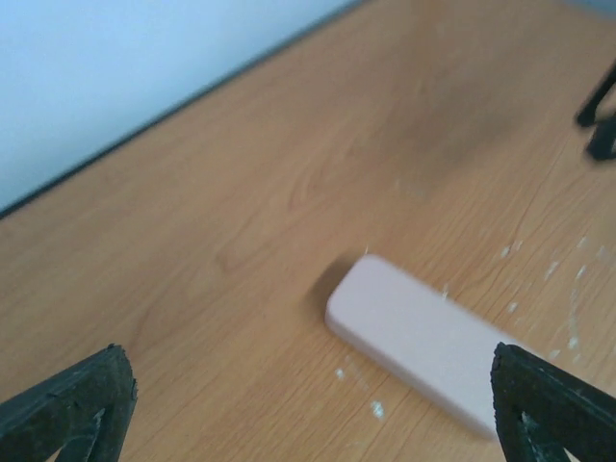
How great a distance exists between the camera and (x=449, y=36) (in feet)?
1.78

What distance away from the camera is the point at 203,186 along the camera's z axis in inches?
15.52

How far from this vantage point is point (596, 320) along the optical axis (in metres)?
0.32

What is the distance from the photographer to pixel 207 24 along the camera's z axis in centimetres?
45.0

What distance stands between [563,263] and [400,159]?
18.8 cm

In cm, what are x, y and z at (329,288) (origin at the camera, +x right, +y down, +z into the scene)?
(2.2, 5.0, 33.6)

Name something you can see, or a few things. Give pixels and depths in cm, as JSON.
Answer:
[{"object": "case", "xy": [423, 341], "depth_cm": 28.4}]

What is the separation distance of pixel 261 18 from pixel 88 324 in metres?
0.43

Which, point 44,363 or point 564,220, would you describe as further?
point 564,220

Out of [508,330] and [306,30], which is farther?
[306,30]

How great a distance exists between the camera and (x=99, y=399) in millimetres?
80

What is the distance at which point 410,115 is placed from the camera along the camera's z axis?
0.45 metres

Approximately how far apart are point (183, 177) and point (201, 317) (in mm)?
158

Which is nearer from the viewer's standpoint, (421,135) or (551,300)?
(551,300)

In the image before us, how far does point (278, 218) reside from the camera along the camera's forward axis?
0.38 meters

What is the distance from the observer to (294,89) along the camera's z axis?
1.566ft

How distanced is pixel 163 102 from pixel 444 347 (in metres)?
0.42

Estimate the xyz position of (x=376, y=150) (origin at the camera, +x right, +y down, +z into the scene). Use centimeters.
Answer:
(8.1, -9.2, 42.4)
